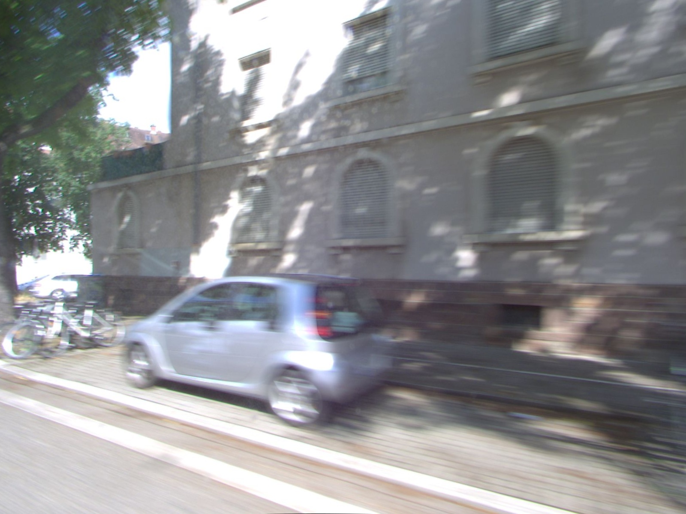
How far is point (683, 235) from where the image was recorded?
6.56m

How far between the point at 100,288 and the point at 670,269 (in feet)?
47.6

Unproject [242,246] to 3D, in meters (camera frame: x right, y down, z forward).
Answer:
(-2.57, -0.25, 10.55)

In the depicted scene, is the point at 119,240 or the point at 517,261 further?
the point at 119,240

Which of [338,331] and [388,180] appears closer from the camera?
[338,331]

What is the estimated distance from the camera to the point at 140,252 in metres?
12.6

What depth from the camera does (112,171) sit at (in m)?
13.7

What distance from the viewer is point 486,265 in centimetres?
786

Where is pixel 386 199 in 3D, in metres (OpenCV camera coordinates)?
(0.89, -1.16, 8.91)

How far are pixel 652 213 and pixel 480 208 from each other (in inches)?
97.7

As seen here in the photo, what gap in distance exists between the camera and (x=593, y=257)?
278 inches

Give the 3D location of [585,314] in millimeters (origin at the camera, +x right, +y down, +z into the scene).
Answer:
(3893, 892, 7021)

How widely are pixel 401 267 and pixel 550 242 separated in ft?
8.75

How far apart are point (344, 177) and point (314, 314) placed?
564cm

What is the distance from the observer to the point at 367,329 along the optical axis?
15.4ft

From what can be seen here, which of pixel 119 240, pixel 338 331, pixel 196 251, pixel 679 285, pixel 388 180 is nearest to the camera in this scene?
pixel 338 331

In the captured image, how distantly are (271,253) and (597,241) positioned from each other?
6656mm

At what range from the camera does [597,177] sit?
7076 mm

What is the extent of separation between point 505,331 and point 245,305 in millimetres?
4534

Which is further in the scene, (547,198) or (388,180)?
(388,180)

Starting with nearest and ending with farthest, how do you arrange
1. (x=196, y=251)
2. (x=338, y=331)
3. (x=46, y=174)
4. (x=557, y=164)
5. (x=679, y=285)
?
(x=338, y=331) → (x=679, y=285) → (x=557, y=164) → (x=196, y=251) → (x=46, y=174)

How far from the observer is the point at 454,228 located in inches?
320

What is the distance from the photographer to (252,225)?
35.0 feet
